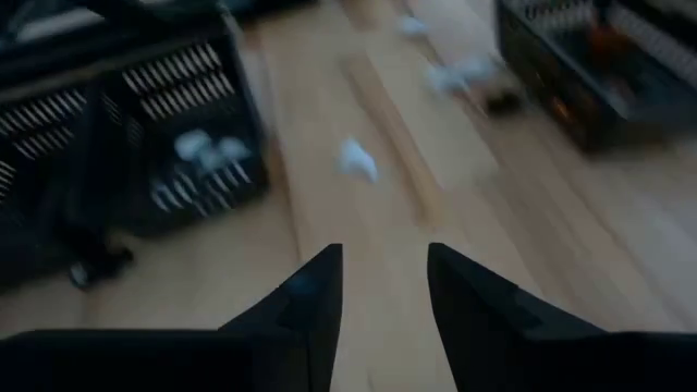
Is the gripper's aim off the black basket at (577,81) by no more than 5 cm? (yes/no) no
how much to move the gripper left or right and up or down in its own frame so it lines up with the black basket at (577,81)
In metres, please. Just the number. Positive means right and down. [0.113, -0.048]
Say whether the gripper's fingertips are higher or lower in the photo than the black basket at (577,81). lower
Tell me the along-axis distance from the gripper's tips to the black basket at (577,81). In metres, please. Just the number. 0.107
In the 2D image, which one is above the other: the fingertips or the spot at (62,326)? the fingertips
